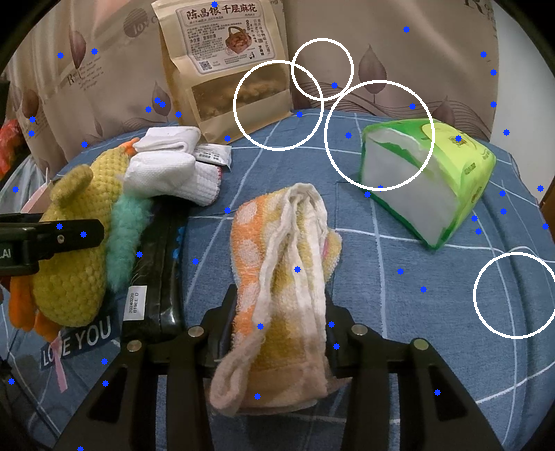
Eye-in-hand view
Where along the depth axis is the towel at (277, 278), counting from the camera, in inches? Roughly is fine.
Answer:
4 inches
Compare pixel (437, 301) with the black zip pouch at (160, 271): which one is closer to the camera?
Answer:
pixel (437, 301)
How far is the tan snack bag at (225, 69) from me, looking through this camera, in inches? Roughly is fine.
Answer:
8 inches
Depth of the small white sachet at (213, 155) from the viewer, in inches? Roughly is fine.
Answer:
9 inches
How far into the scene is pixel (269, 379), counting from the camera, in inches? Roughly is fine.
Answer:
3 inches
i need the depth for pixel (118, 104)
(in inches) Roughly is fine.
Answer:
14 inches
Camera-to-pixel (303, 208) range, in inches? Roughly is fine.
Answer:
5 inches
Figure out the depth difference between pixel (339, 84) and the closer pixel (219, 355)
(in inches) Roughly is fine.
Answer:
9 inches
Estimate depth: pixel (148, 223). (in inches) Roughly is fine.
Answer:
6 inches
